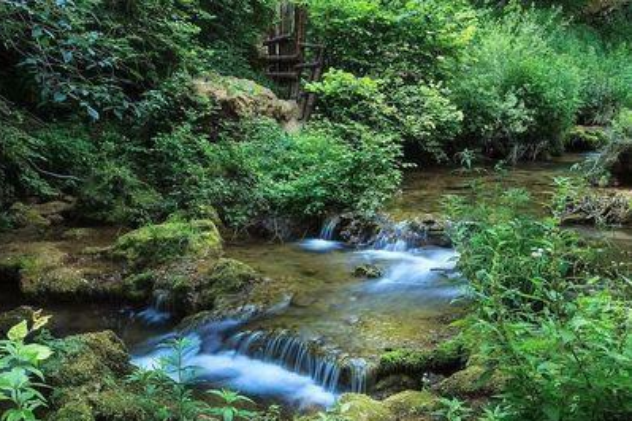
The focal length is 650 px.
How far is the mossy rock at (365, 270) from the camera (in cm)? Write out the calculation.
Edges: (353, 269), (382, 273)
Actual size ≈ 34.0 cm
Size in the image = √((382 - 353)² + (273 - 269)²) = 29 px
Distance = focal length × actual size / size in the image = 650 × 34.0 / 29 = 762.1 cm
